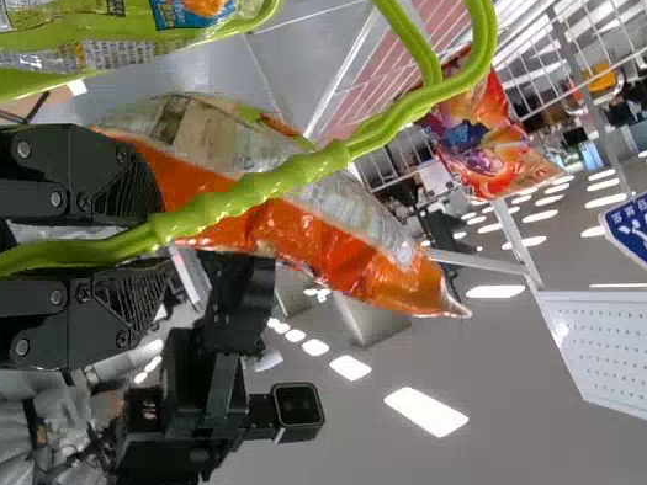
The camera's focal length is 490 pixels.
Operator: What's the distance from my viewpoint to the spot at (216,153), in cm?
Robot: 19.0 centimetres
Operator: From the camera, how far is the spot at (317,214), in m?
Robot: 0.203 metres
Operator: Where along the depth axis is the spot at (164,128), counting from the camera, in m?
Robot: 0.189 metres
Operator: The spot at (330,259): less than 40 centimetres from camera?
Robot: yes
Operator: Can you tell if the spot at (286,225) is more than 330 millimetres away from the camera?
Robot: no
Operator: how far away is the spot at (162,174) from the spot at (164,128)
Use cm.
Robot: 2.0 centimetres
